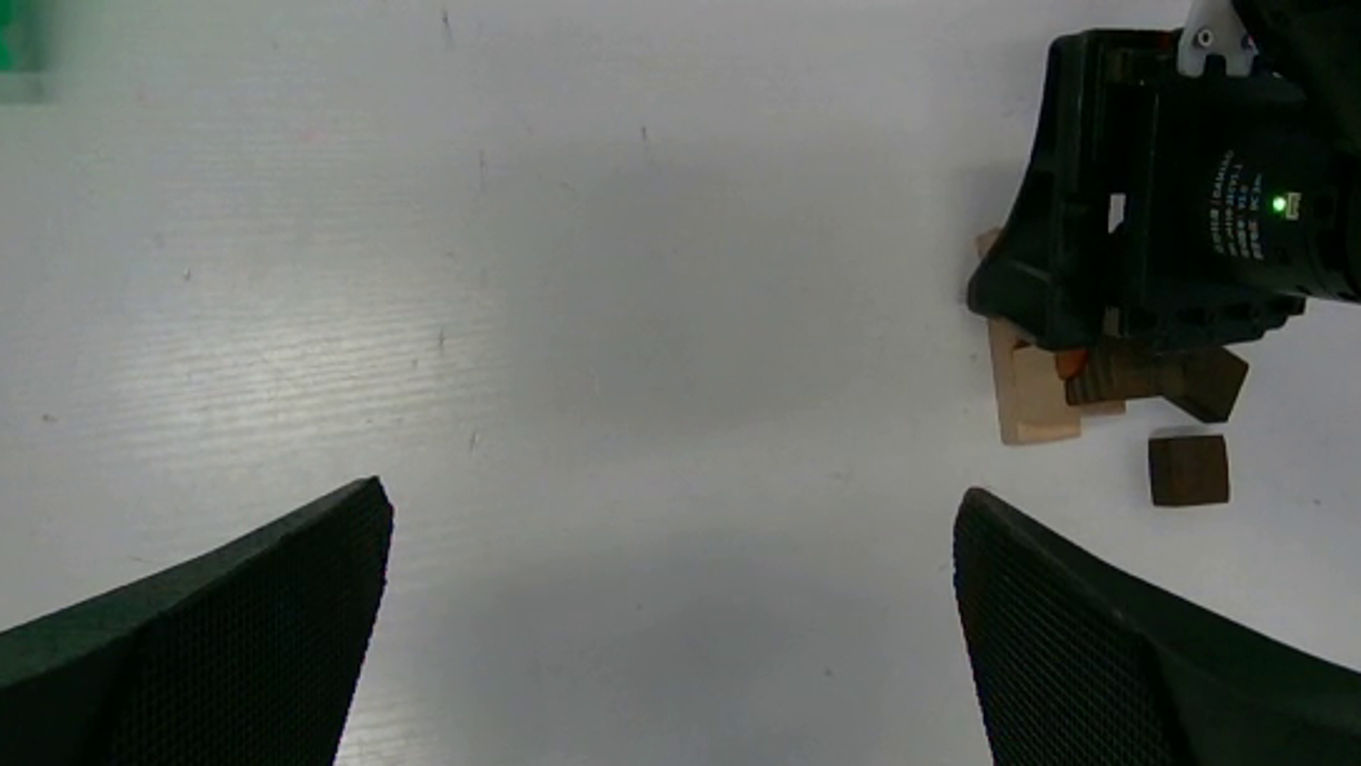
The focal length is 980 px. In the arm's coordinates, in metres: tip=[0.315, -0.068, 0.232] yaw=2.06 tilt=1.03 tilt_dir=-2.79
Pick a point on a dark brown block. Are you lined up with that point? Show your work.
Dark brown block: at (1189, 469)
Going straight down, the gripper lands at: (553, 504)
Offset right in the image ~ 0.269 m
Offset up in the image ~ 0.019 m
Image right, in the arm's axes = (cos(yaw), sin(yaw)) = (cos(2.06), sin(2.06)) = (-0.470, 0.883)
Image up, in the arm's axes = (-sin(yaw), cos(yaw)) = (-0.883, -0.470)
Move = offset right * image right + offset up * image up = 0.269 * (-0.470, 0.883) + 0.019 * (-0.883, -0.470) = (-0.143, 0.229) m
Target = tip + move = (0.315, -0.068) + (-0.143, 0.229) = (0.172, 0.161) m
Distance to move = sqrt((-0.143)**2 + 0.229**2) = 0.270 m
Lined up (within 0.02 m)? 0.270 >= 0.02, so no
